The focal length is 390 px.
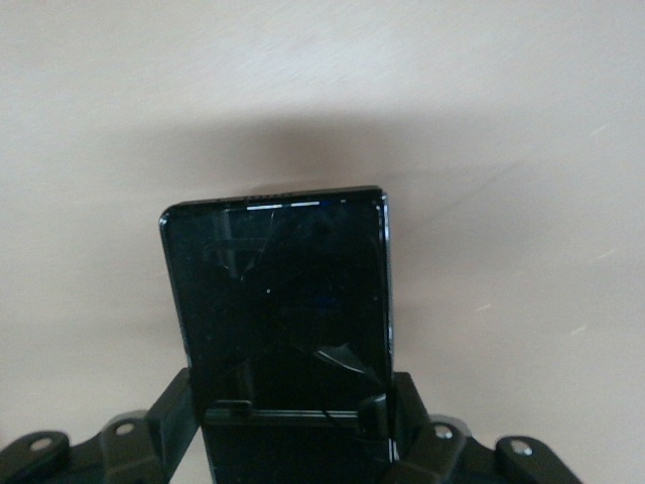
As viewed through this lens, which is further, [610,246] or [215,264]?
[610,246]

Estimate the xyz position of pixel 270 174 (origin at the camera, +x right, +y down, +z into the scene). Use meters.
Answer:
(-0.026, -0.032, 0.183)

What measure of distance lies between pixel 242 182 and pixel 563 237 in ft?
0.520

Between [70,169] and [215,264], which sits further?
[70,169]

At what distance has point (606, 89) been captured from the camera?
168mm

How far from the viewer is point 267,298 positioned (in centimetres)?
12.3

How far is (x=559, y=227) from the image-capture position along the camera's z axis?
18.8 centimetres

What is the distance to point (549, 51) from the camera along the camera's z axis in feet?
0.537

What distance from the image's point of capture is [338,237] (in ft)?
0.383

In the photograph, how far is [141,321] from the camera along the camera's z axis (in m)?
0.209

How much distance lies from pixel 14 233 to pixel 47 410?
11.0 cm

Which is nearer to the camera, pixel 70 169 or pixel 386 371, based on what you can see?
pixel 386 371

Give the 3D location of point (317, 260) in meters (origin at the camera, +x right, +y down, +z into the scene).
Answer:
(-0.002, 0.005, 0.119)

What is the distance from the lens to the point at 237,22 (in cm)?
16.2

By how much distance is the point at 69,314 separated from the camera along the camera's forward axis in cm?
20.8

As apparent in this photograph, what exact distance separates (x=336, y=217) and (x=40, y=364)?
209 mm

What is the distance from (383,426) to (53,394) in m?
0.203

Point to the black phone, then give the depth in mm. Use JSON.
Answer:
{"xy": [277, 292], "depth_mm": 122}
